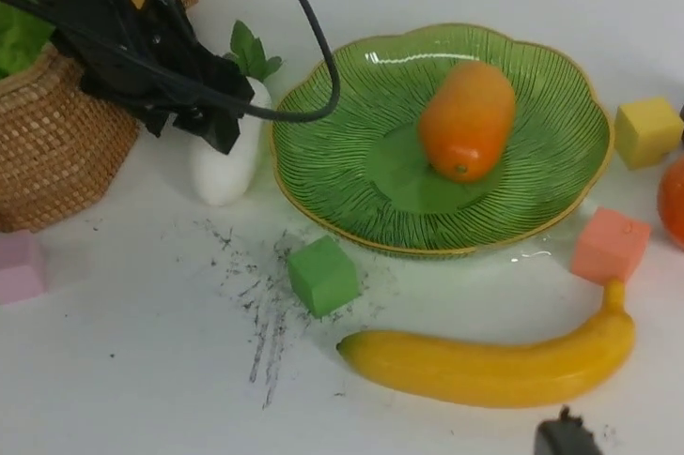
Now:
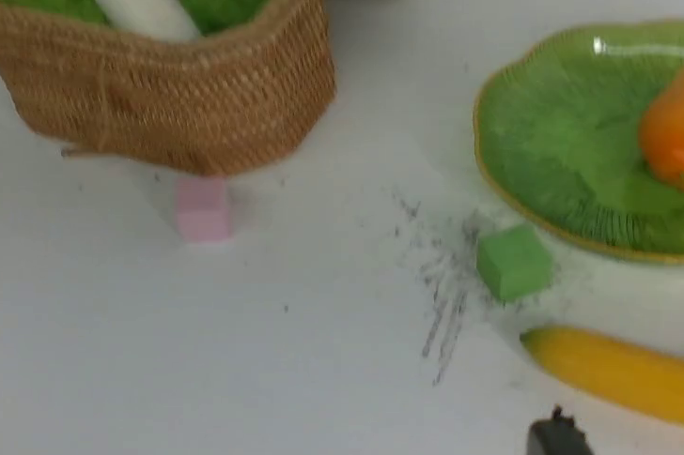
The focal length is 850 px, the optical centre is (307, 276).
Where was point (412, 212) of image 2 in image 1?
[226, 241]
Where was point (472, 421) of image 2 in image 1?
[301, 433]
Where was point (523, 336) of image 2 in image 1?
[339, 345]
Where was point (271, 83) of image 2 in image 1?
[64, 131]
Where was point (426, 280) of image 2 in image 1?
[245, 306]
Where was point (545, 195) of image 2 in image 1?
[345, 207]
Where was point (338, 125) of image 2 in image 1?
[143, 163]
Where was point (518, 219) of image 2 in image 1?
[322, 234]
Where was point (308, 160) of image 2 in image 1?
[117, 202]
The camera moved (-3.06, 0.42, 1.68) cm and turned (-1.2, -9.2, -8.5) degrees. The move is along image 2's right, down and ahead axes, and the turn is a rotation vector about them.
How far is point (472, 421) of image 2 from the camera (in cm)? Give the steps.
Same point in image 1: (301, 433)
Lens distortion: small
Corrected for the turn = (301, 433) rotated by (1.2, 9.2, 8.5) degrees = (416, 424)
Shift in x = 416 − 472 = -56 px
Pixels from centre = 416 − 307 = 109 px
Depth = (focal length × move right − pixels from centre × move ahead) / shift = (850 × (-3.06) − 109 × 1.68) / (-56) = (-2601 − 183.12) / (-56) = -2784.12 / (-56) = 49.7 cm
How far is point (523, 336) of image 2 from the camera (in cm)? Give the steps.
Same point in image 1: (339, 345)
Lens distortion: small
Corrected for the turn = (339, 345) rotated by (1.2, 9.2, 8.5) degrees = (468, 343)
Shift in x = 468 − 523 = -55 px
Pixels from centre = 468 − 307 = 161 px
Depth = (focal length × move right − pixels from centre × move ahead) / shift = (850 × (-3.06) − 161 × 1.68) / (-55) = (-2601 − 270.48) / (-55) = -2871.48 / (-55) = 52.2 cm
